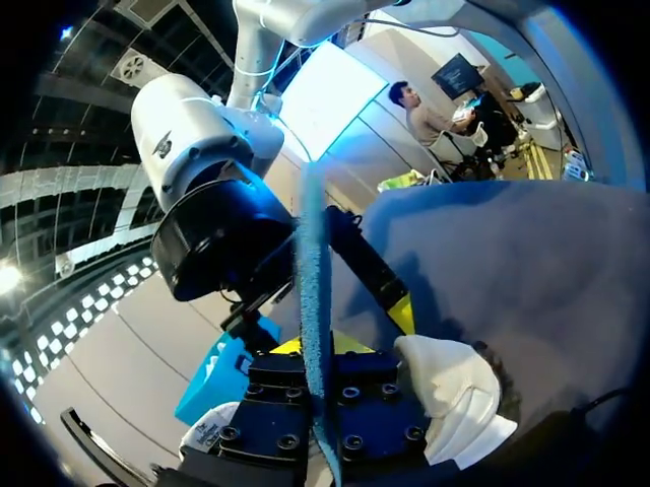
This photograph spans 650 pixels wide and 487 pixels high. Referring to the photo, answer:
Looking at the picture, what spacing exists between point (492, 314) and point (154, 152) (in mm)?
343

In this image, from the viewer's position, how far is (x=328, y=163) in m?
1.996

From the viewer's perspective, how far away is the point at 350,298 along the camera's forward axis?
0.459m

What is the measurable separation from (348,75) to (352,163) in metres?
0.874

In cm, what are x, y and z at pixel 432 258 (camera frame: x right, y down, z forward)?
(17.8, 1.6, 32.0)

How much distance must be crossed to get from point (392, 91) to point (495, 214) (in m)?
1.736

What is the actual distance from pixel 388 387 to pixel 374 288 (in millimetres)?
78

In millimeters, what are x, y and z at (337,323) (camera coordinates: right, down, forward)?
(30, 153, 422)

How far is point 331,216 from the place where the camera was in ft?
0.443

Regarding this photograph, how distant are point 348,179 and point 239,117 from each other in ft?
6.360

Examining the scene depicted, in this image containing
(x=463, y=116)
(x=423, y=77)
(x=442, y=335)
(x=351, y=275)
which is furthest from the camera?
(x=423, y=77)

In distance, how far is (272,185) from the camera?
7.281 ft

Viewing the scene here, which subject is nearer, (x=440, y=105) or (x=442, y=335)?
(x=442, y=335)

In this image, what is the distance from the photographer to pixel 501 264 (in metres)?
0.186

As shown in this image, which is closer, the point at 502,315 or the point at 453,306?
the point at 502,315

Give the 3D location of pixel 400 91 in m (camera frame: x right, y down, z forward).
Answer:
(0.654, -1.327, 1.372)

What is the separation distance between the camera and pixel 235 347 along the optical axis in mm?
459

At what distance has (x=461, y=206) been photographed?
335 mm

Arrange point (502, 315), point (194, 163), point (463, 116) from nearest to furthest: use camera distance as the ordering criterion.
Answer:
point (194, 163) < point (502, 315) < point (463, 116)

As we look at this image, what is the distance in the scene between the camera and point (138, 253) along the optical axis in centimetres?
441.3

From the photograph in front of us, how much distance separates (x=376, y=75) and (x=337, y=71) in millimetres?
302

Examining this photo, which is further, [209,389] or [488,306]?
[209,389]

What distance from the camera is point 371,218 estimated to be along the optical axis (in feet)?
2.572
